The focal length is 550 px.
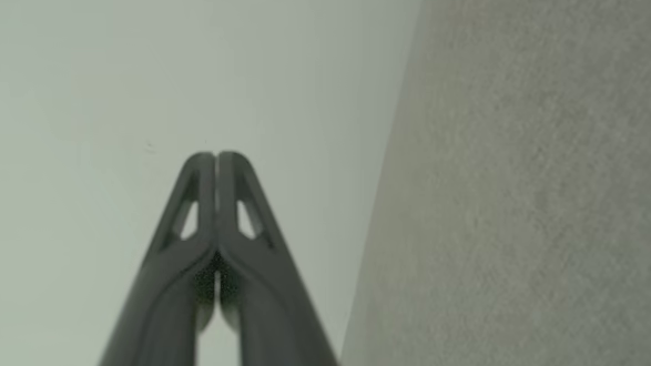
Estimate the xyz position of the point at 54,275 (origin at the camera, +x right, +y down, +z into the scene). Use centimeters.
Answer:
(-44.0, 15.5, 82.9)

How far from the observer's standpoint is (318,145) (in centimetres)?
73.7

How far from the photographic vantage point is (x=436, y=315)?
1.185ft

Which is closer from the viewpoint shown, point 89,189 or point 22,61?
point 22,61

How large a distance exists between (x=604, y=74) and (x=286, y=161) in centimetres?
55.6

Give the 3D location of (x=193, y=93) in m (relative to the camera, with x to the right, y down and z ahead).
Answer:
(-0.164, -0.112, 0.656)

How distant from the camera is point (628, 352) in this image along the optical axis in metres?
0.207

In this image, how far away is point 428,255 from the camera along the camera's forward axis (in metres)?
0.369

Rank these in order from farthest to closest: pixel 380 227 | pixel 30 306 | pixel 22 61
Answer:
pixel 30 306 > pixel 22 61 > pixel 380 227

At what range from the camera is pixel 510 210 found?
0.273 metres

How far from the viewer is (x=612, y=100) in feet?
0.679

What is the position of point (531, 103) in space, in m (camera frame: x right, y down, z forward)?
(0.087, -0.035, 0.252)

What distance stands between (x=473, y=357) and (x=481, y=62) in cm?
15.5

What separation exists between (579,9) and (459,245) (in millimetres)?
148

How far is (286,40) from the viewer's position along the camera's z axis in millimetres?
631

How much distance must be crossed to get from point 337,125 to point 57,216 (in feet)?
1.424

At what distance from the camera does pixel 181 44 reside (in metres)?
0.612

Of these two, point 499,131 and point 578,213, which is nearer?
point 578,213

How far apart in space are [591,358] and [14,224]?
0.770 metres

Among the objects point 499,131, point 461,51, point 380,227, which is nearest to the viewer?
point 499,131

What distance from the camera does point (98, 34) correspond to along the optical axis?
586mm

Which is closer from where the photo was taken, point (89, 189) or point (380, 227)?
point (380, 227)

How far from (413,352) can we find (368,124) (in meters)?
0.377
